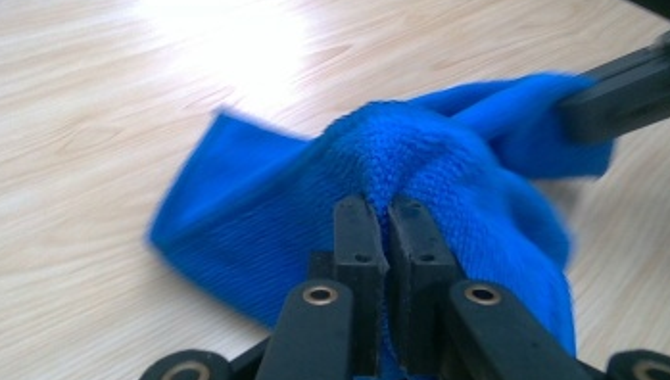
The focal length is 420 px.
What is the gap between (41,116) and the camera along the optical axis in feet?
0.758

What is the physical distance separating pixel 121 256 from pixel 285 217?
0.085m

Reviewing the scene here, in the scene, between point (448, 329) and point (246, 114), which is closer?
point (448, 329)

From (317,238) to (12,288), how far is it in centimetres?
13.2

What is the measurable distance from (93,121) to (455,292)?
0.762ft

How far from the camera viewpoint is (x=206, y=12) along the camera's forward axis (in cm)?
31.8

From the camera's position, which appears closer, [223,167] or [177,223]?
[177,223]

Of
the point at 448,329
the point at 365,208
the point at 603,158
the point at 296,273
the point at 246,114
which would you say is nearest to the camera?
the point at 448,329

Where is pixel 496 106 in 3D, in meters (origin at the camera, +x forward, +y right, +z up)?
(0.171, 0.066, 0.034)

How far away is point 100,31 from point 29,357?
0.222m

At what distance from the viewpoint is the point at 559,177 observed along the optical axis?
0.206 meters

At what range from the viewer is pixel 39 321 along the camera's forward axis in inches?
6.38

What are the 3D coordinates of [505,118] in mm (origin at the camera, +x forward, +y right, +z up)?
(171, 70, 29)

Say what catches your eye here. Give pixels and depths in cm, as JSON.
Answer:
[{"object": "cloth", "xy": [407, 185], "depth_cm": 11.6}]

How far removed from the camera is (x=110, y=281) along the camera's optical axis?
176 mm

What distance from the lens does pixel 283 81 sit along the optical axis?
0.276m

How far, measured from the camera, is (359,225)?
0.093 meters

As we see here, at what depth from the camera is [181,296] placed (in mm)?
176
